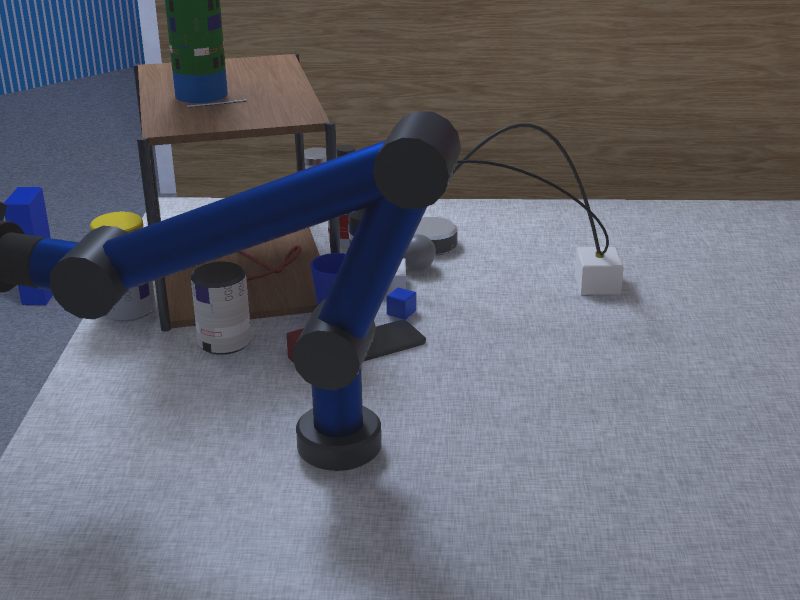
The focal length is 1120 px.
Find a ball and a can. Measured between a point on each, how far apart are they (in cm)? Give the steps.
Ball: pixel (420, 253), depth ≈ 172.8 cm
Can: pixel (221, 307), depth ≈ 150.2 cm
Difference across the image ≈ 28.3 cm
Depth difference = 172.8 - 150.2 = 22.6 cm
Straight-line distance = sqrt(difference across the image^2 + depth difference^2) = sqrt(28.3^2 + 22.6^2) = 36.2 cm
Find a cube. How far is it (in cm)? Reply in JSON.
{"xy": [401, 303], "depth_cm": 161.1}
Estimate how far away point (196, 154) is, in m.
2.214
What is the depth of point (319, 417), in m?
1.299
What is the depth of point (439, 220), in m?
1.847
